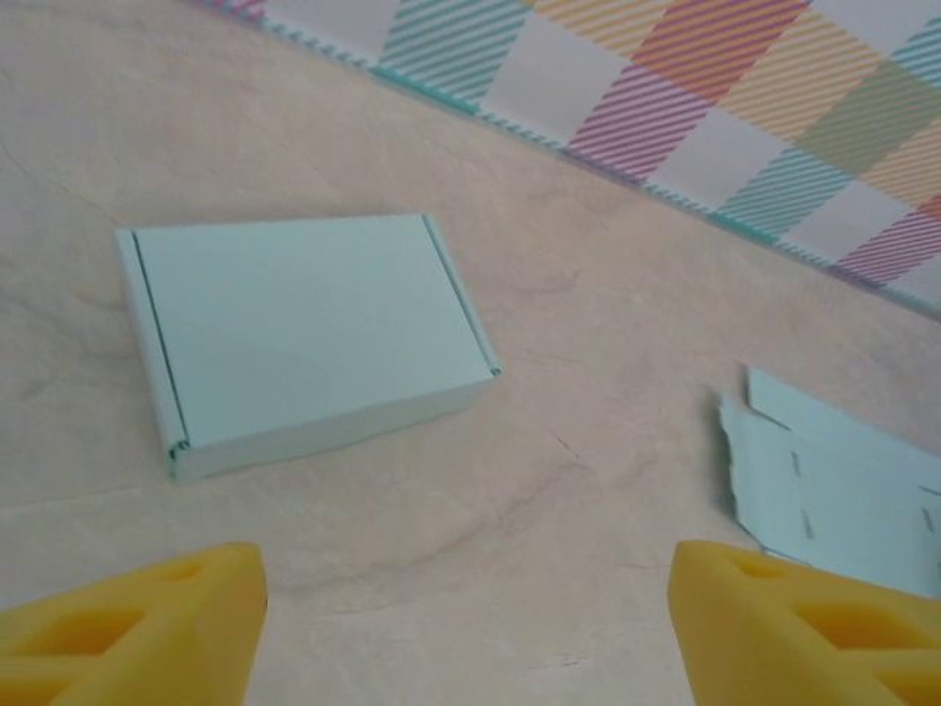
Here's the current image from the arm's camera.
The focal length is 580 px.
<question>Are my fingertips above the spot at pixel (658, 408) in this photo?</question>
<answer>No.</answer>
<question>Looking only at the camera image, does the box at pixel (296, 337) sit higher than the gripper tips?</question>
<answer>Yes.</answer>
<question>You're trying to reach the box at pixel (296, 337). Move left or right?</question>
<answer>Left!</answer>
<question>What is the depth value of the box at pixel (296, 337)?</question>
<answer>25cm.</answer>
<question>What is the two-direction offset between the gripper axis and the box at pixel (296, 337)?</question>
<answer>7cm left, 3cm down.</answer>
